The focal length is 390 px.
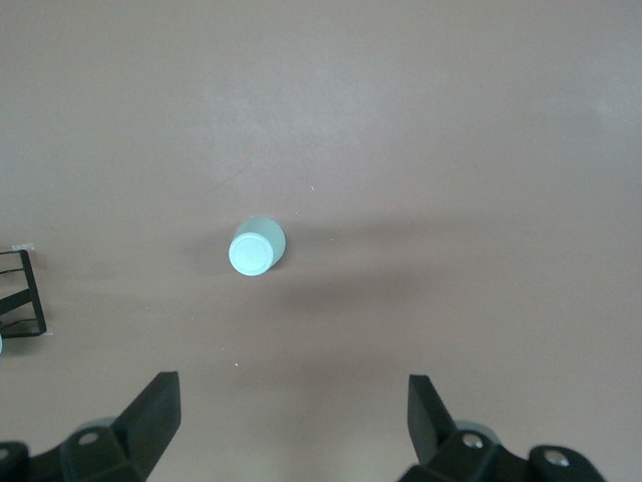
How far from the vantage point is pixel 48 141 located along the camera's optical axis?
1.764 feet

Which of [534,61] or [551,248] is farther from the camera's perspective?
[551,248]

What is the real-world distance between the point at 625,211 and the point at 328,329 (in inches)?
18.78

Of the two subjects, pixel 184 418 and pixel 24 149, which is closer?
pixel 24 149

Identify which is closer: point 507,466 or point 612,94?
point 507,466

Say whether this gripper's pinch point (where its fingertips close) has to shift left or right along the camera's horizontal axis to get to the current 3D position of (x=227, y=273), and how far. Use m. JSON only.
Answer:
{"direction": "left", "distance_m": 0.133}

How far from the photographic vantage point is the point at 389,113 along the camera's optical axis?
21.19 inches

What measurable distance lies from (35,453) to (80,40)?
64.3 cm

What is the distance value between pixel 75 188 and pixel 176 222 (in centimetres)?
14.9

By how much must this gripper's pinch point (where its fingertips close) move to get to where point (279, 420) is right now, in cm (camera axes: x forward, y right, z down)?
(46.5, -6.1, 22.9)

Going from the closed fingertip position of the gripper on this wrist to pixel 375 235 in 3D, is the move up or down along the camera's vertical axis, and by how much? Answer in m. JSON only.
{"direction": "up", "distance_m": 0.070}

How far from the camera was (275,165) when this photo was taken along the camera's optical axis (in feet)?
1.802

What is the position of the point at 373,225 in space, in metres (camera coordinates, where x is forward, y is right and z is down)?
(0.569, 0.073, -0.025)

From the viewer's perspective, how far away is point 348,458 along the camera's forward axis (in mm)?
645

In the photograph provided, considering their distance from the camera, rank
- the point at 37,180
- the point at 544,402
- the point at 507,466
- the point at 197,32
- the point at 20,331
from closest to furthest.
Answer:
the point at 507,466
the point at 197,32
the point at 37,180
the point at 20,331
the point at 544,402

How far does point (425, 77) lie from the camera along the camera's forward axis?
52.9 centimetres

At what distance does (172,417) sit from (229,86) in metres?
0.478

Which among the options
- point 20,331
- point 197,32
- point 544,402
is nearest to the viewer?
point 197,32

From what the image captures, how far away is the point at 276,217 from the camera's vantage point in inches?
22.22

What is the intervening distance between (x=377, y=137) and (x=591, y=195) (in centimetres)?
32.8

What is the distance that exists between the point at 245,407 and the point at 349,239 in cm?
32.0

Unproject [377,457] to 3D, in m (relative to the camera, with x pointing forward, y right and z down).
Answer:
(0.646, 0.091, 0.359)

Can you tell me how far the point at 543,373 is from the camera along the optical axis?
0.620 metres

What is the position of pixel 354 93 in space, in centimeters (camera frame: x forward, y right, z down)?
(53.2, 4.3, -20.4)

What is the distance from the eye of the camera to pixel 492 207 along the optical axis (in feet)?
1.858

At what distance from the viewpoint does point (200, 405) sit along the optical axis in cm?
62.1

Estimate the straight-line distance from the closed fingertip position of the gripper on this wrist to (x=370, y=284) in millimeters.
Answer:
431
